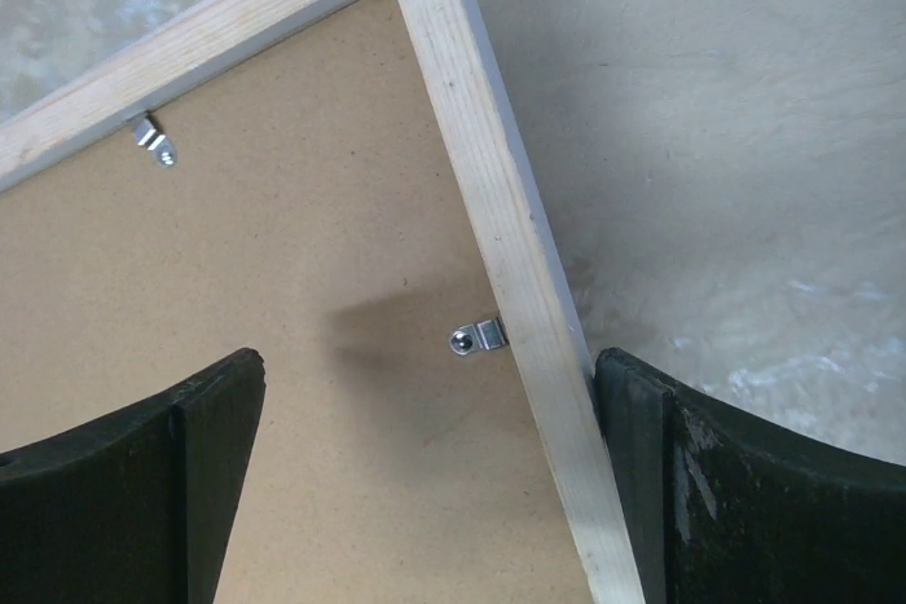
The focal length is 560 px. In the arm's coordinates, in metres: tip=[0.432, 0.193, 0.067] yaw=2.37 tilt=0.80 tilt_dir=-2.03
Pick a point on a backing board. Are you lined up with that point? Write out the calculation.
Backing board: at (287, 247)
Where the gripper would land if lowered vertically: (445, 347)
Gap right in the image ≈ -0.049 m
Gap up in the image ≈ 0.029 m
Image right, in the arm's axes = (cos(yaw), sin(yaw)) = (cos(2.37), sin(2.37)) = (-0.717, 0.697)
Image up, in the arm's axes = (-sin(yaw), cos(yaw)) = (-0.697, -0.717)
Move = gap right × image right + gap up × image up = -0.049 × (-0.717, 0.697) + 0.029 × (-0.697, -0.717) = (0.015, -0.055) m
Goal = tip + move = (0.432, 0.193) + (0.015, -0.055) = (0.447, 0.138) m
Length of the move = √(0.015² + (-0.055)²) = 0.057 m
Lined up (within 0.02 m)? 0.057 ≥ 0.02, so no
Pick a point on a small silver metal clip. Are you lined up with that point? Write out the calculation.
Small silver metal clip: at (150, 137)
Where the gripper would land if lowered vertically: (445, 347)
Gap right in the image ≈ -0.094 m
Gap up in the image ≈ 0.064 m
Image right, in the arm's axes = (cos(yaw), sin(yaw)) = (cos(2.37), sin(2.37)) = (-0.717, 0.697)
Image up, in the arm's axes = (-sin(yaw), cos(yaw)) = (-0.697, -0.717)
Move = gap right × image right + gap up × image up = -0.094 × (-0.717, 0.697) + 0.064 × (-0.697, -0.717) = (0.023, -0.111) m
Goal = tip + move = (0.432, 0.193) + (0.023, -0.111) = (0.455, 0.082) m
Length of the move = √(0.023² + (-0.111)²) = 0.113 m
Lined up (within 0.02 m)? 0.113 ≥ 0.02, so no
